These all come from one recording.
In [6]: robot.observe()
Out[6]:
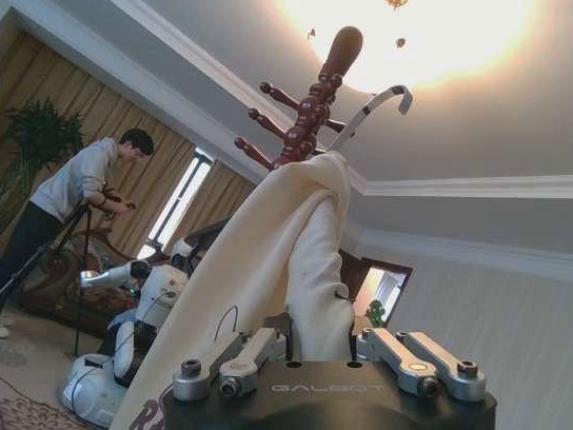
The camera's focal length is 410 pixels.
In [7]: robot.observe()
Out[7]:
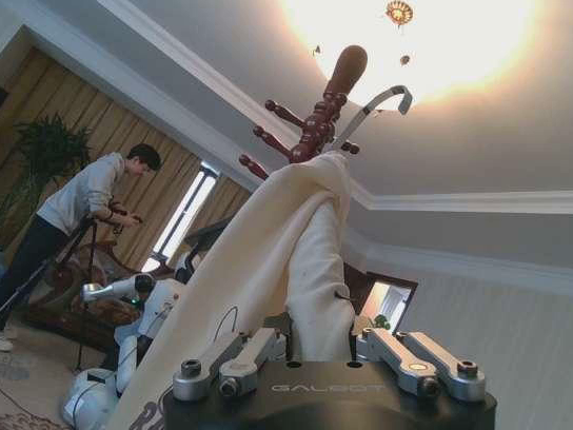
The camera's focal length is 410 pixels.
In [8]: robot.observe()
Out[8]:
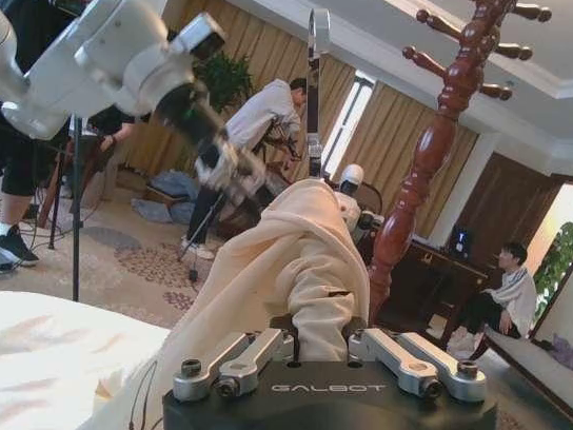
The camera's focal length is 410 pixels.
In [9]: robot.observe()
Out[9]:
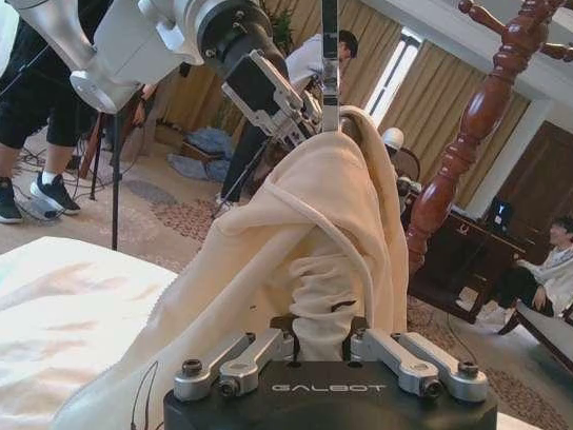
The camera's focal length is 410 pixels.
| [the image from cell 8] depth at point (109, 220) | 11 ft |
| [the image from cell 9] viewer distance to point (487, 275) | 11 ft |
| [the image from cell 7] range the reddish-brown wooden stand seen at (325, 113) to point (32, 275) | 9 ft |
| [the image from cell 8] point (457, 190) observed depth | 16 ft |
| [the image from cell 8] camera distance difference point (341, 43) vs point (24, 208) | 8 ft |
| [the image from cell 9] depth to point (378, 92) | 16 ft |
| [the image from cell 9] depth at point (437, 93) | 16 ft |
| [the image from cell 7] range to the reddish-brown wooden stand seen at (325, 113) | 3 ft |
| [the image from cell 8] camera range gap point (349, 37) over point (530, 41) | 3 ft |
